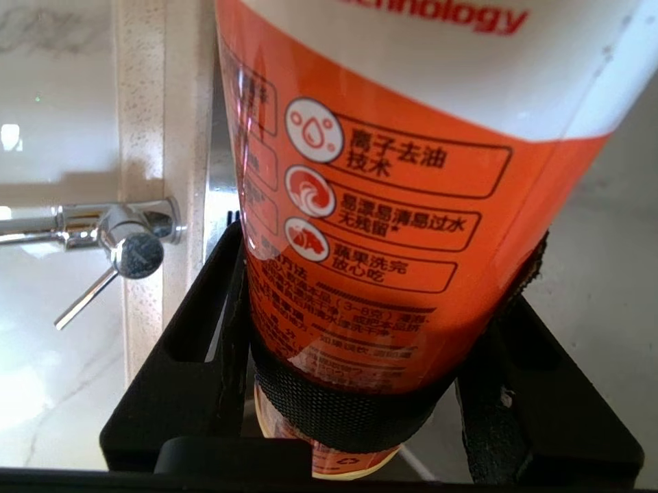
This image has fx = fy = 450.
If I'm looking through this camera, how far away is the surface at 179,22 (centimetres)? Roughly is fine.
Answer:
around 37 cm
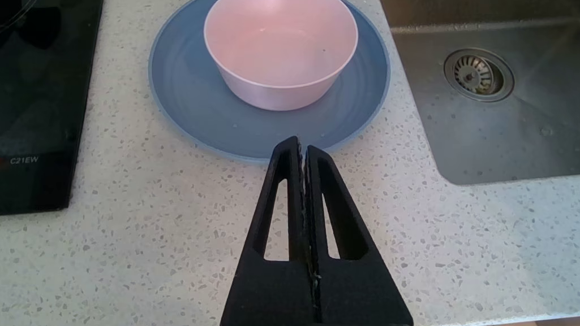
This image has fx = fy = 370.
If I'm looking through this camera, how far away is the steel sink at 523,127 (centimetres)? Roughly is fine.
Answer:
around 58 cm
